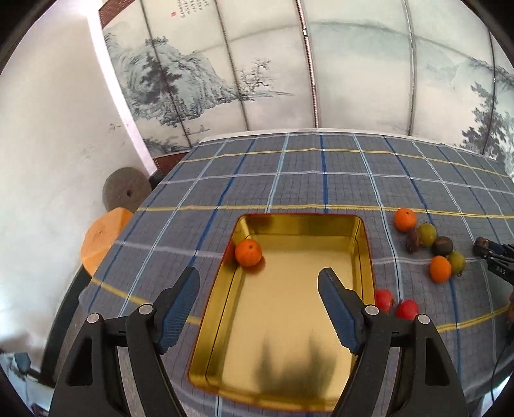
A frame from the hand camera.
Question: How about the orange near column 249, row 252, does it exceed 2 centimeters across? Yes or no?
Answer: yes

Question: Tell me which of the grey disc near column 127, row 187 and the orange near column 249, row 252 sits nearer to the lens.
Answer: the orange

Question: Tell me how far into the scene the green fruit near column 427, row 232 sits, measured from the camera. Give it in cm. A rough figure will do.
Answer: 21 centimeters

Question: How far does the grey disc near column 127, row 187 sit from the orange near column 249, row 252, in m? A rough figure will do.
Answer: 1.53 meters

